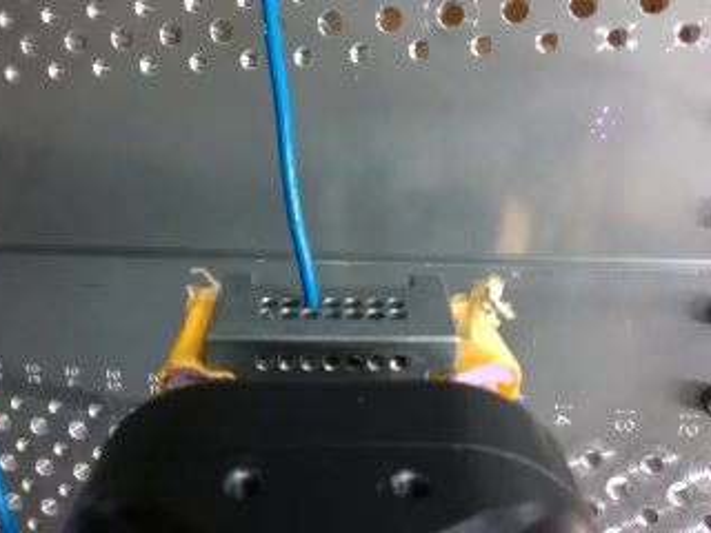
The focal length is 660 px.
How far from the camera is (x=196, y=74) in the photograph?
24.1 centimetres

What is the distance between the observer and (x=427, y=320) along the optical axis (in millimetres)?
117

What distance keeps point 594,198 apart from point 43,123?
0.207m

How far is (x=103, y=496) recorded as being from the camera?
71 millimetres

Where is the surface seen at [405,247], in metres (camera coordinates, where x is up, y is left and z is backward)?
(0.007, -0.018, -0.237)

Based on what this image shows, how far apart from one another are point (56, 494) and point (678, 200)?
28.0 cm

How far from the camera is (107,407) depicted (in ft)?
0.923

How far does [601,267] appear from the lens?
0.733 ft

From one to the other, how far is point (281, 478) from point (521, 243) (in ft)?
0.561

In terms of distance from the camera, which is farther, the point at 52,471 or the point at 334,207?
the point at 52,471

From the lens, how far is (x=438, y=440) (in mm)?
77

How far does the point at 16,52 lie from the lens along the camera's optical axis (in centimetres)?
25.6

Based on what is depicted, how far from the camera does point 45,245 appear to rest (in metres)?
0.271

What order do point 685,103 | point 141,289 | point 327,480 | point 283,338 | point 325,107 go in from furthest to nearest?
1. point 141,289
2. point 325,107
3. point 685,103
4. point 283,338
5. point 327,480

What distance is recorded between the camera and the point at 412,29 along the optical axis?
0.221 meters

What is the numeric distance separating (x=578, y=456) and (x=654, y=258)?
0.244 feet

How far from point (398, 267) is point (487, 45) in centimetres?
7.9

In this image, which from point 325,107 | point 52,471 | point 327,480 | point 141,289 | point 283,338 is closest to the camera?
point 327,480

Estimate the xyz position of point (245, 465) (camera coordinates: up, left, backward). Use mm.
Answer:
(-22, 12, -74)

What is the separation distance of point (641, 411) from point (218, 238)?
6.39 inches

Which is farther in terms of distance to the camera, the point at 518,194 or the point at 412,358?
the point at 518,194

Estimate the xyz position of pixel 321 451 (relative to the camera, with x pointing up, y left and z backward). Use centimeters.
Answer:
(-2.1, 0.4, -7.6)
